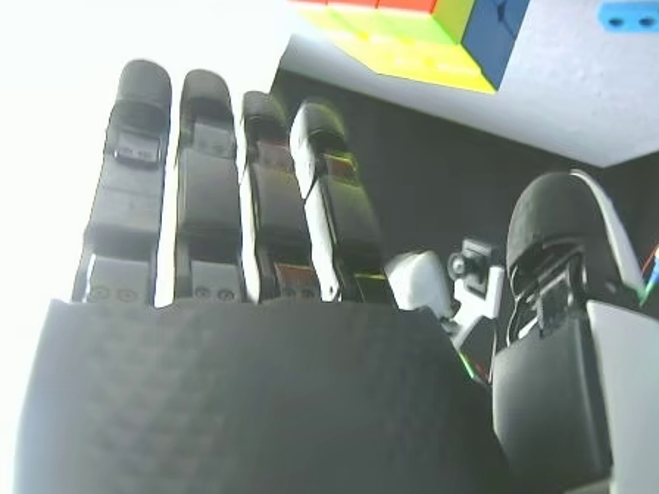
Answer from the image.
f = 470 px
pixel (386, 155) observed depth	0.984 m
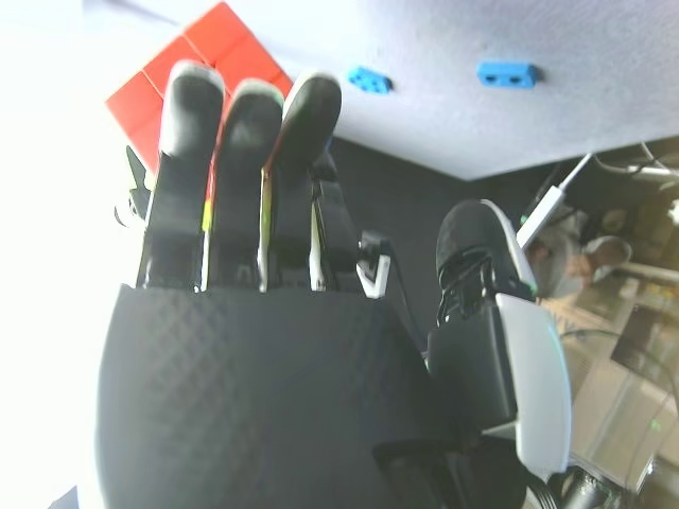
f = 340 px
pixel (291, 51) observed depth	0.436 m
